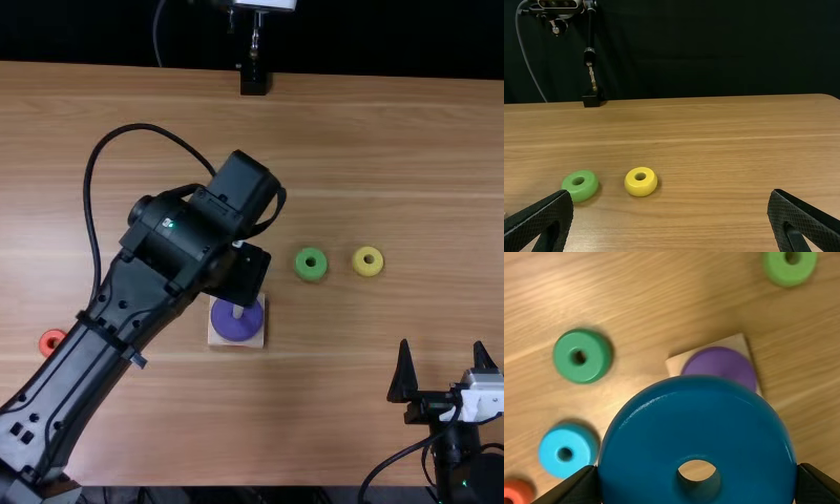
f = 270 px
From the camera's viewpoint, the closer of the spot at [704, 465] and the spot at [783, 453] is the spot at [783, 453].
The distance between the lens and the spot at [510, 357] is 30.7cm.
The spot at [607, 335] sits 29.8cm from the camera.
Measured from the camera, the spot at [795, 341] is 28.9cm away.
